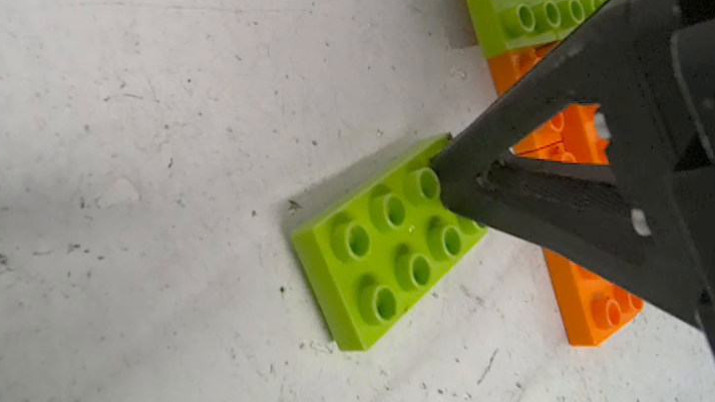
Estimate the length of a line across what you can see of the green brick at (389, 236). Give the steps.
Real span ≈ 3.1 cm
Opposite edges: (358, 190), (427, 292)
Span in pixels = √((427 - 358)² + (292 - 190)²) = 123 px
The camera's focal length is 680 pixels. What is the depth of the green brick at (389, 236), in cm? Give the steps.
Depth = focal length × real span / span in pixels = 680 × 3.1 / 123 = 17.1 cm
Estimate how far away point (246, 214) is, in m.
0.166
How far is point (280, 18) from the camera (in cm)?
18.6
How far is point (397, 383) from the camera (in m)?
0.183
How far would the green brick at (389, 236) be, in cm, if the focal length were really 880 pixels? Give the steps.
Depth = focal length × real span / span in pixels = 880 × 3.1 / 123 = 22.2 cm
